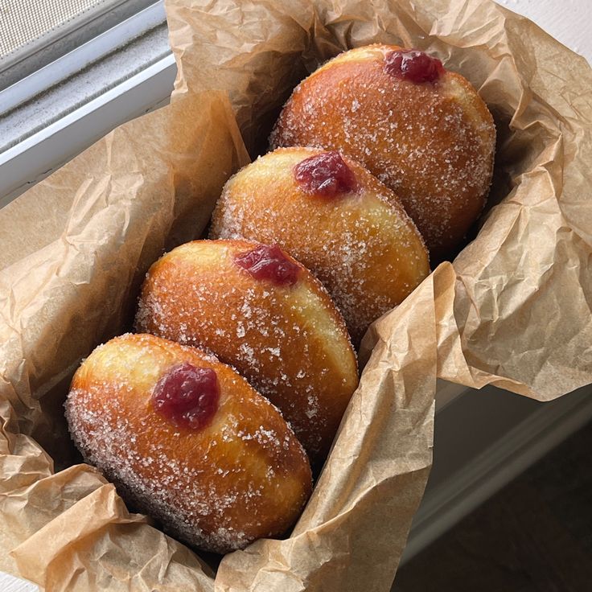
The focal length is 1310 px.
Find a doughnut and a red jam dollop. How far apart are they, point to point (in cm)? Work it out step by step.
Doughnut: pixel (188, 442), depth ≈ 42.7 cm
Red jam dollop: pixel (187, 396), depth ≈ 42.5 cm
Offset across the image ≈ 1.5 cm
Depth offset = 42.7 - 42.5 = 0.2 cm
Total distance = sqrt(offset across the image^2 + depth offset^2) = sqrt(1.5^2 + 0.2^2) = 1.5 cm
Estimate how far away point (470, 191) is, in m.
0.517
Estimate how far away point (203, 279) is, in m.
0.460
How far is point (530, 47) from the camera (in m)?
0.532
